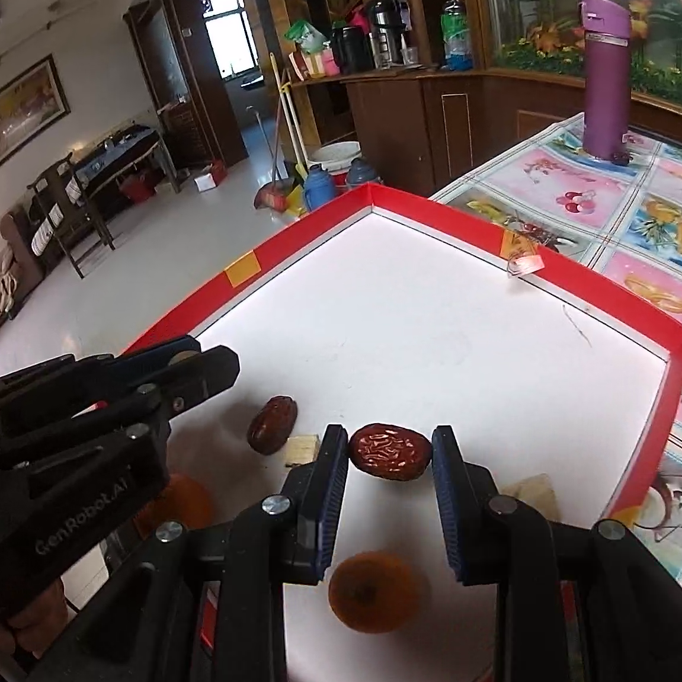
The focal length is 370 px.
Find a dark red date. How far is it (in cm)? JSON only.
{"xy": [391, 452], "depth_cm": 11.4}
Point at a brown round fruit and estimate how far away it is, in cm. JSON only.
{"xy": [375, 588], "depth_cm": 10.1}
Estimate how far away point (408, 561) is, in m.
0.127
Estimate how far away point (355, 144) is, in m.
1.654
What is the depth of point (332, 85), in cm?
162.3
